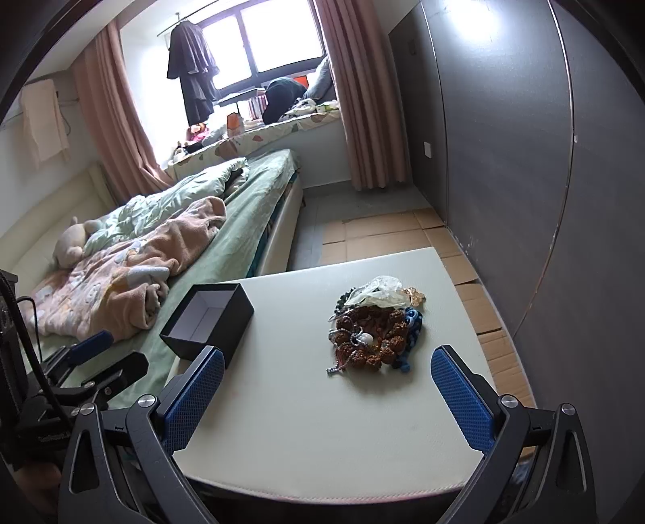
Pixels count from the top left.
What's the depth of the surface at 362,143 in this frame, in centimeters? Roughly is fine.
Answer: 143 centimeters
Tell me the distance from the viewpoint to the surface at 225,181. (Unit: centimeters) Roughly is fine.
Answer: 92 centimeters
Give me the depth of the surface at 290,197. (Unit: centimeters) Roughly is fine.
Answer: 129 centimeters
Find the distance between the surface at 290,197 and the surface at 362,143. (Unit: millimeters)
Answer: 621 millimeters
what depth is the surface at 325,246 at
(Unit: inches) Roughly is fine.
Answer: 51 inches
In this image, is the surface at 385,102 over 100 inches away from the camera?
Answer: No
